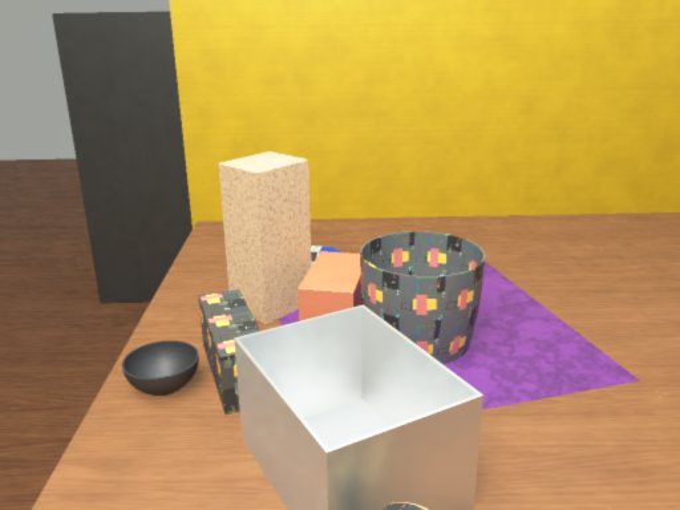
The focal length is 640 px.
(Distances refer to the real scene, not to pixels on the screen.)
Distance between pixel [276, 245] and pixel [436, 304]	26 cm
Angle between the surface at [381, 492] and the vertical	0°
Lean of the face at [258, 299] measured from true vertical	0°
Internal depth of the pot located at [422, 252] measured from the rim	13 cm
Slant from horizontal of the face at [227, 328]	0°
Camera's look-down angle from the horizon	22°
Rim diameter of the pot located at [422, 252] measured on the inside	16 cm
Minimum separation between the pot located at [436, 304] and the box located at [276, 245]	11 cm
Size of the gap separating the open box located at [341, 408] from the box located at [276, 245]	23 cm
